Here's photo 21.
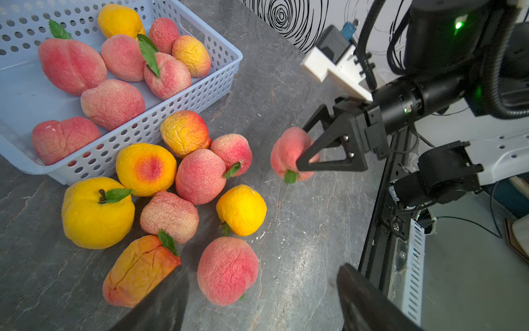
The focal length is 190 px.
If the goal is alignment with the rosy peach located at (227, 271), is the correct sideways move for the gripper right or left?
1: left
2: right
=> 1
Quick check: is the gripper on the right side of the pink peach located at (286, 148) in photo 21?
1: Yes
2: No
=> 2
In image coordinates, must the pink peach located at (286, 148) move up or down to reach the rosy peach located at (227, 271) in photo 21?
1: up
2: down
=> 2
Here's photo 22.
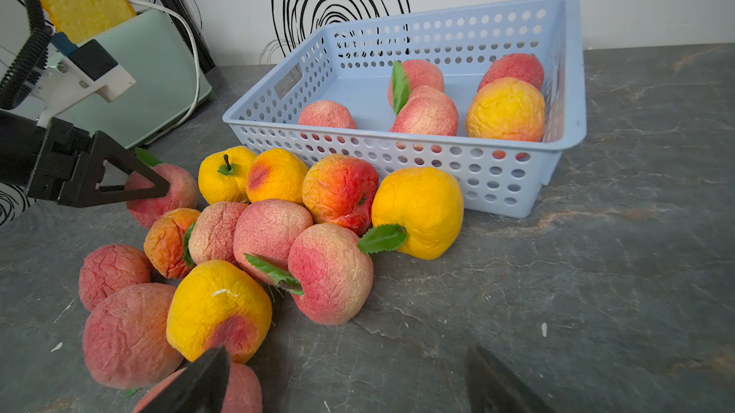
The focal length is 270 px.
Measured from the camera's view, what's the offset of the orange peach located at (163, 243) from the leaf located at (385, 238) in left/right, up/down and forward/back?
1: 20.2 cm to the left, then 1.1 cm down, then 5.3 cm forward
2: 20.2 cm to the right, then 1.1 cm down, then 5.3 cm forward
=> 1
